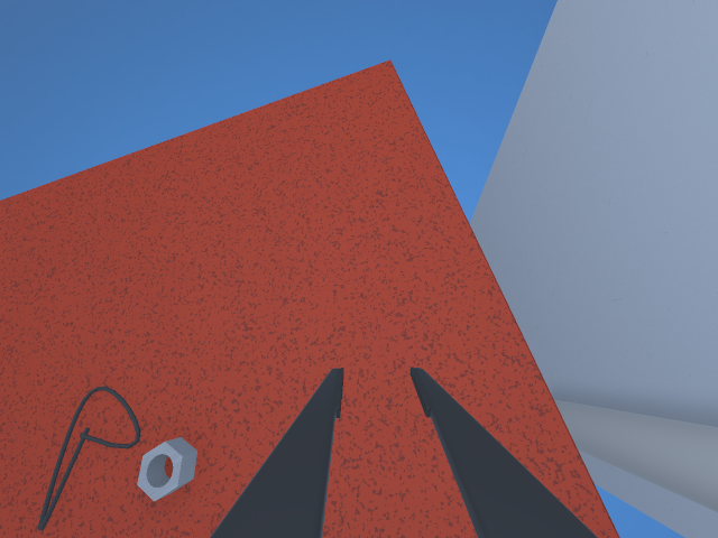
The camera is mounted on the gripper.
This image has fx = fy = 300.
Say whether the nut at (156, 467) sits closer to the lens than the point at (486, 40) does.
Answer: yes
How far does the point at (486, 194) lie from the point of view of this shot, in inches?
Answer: 32 inches
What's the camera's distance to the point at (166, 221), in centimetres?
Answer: 37 centimetres
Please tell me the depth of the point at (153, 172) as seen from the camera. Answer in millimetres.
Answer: 406 millimetres
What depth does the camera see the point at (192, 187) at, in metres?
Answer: 0.39 metres
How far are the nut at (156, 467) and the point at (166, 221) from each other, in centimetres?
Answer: 27 centimetres
